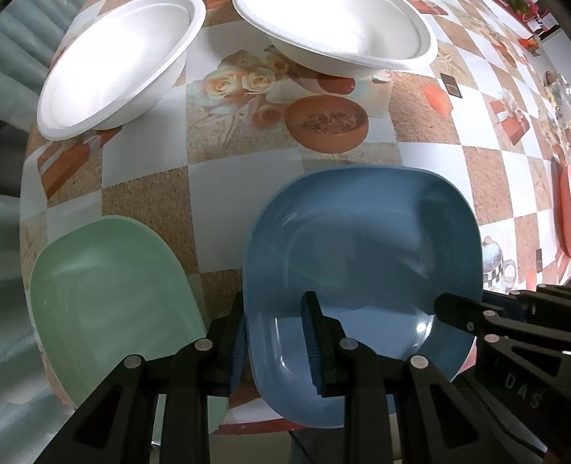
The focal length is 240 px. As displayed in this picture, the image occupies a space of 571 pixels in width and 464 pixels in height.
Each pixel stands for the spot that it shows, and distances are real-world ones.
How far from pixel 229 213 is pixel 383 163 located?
0.337 feet

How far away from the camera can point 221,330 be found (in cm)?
8.9

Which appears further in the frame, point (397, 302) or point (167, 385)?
point (397, 302)

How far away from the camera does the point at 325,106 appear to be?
0.141m

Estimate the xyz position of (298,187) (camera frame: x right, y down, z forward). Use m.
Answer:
(0.007, -0.023, 0.121)

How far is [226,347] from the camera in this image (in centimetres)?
7.6

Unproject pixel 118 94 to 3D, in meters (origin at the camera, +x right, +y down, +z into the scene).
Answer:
(-0.128, -0.109, 0.127)

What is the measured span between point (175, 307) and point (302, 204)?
9.5cm

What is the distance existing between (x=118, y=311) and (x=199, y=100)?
151 mm

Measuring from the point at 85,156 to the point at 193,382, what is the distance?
171mm

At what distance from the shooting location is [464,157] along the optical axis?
5.90 inches

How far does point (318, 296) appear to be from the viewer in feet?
0.439

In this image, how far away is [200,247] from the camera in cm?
13.2

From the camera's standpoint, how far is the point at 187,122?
133mm

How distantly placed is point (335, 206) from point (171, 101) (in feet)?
0.426

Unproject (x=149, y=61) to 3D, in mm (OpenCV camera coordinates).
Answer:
(-106, -138, 130)

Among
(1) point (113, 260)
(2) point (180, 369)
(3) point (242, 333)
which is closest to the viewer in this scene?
(2) point (180, 369)

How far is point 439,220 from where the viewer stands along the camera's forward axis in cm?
13.8

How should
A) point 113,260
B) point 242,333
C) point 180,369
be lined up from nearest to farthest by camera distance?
point 180,369
point 242,333
point 113,260

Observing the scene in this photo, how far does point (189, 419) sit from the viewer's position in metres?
0.044

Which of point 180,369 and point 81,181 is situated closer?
point 180,369

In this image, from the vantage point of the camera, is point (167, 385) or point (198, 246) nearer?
point (167, 385)

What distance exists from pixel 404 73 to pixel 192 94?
168mm
